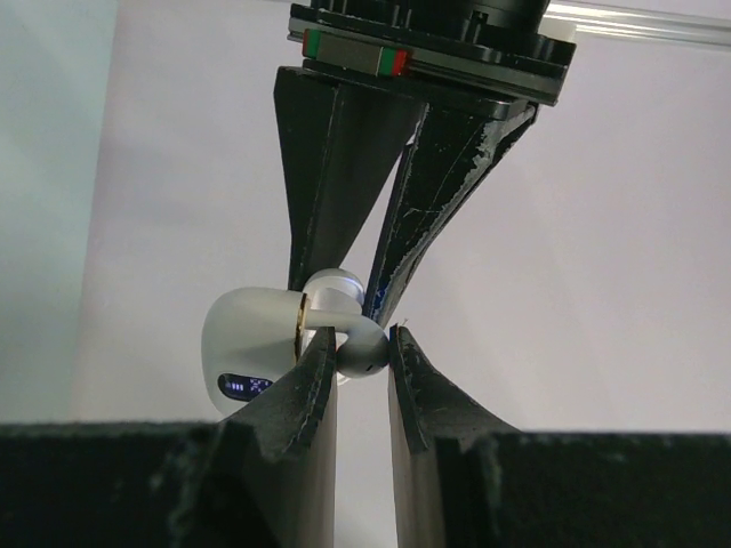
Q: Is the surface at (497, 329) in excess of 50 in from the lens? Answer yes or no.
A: no
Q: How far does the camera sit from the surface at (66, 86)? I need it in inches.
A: Looks like 20.4 in.
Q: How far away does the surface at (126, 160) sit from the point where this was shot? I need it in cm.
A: 59.7 cm or so.
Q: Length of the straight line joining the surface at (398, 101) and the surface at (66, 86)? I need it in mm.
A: It comes to 495 mm.
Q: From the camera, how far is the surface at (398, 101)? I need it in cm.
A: Somewhere near 17.5 cm.
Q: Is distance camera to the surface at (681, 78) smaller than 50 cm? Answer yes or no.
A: no
